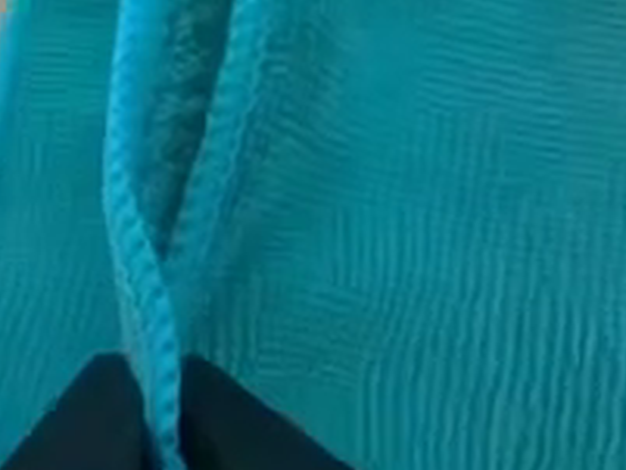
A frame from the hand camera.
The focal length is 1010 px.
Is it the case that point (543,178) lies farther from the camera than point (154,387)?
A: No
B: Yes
B
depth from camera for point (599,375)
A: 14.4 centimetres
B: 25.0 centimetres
A
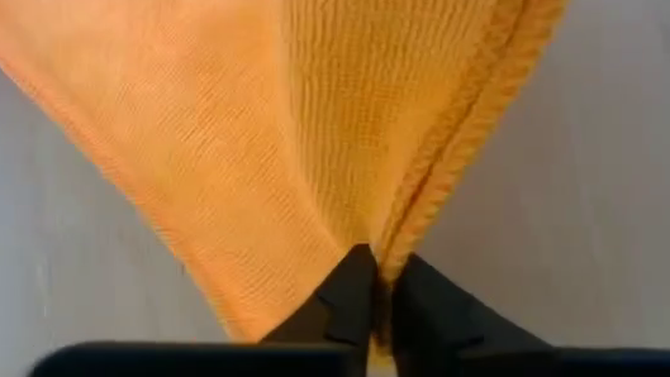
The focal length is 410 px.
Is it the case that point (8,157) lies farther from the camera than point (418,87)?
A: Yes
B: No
A
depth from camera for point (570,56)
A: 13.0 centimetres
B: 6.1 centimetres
A
